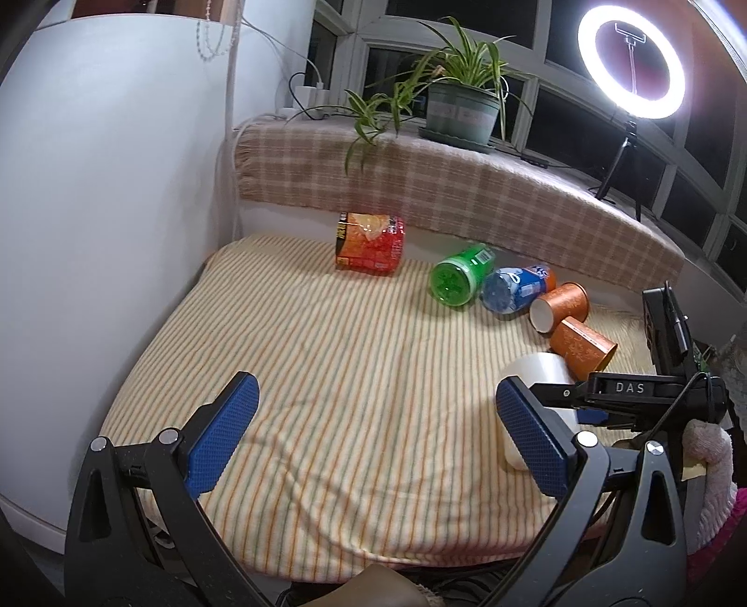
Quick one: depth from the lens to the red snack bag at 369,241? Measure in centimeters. 40 centimeters.
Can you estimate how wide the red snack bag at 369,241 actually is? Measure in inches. Probably around 4 inches.
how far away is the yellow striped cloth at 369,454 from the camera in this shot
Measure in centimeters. I'd estimate 22 centimeters.
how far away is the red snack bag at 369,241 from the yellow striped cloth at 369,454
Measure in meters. ~0.28 meters
